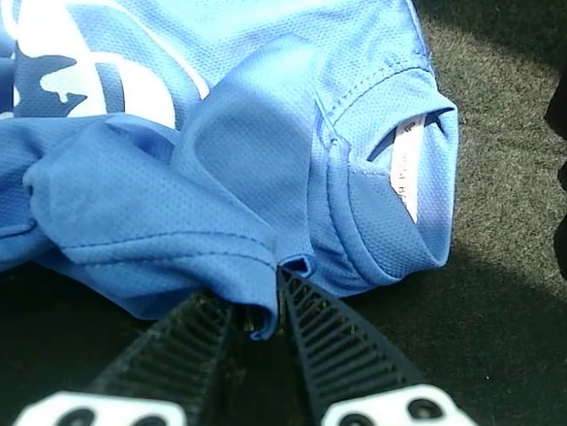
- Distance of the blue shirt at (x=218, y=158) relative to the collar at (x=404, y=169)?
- 6.8 centimeters.
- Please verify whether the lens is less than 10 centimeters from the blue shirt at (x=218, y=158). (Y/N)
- N.
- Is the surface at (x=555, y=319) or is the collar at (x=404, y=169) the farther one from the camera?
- The surface at (x=555, y=319).
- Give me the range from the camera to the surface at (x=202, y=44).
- 16.4 centimeters.
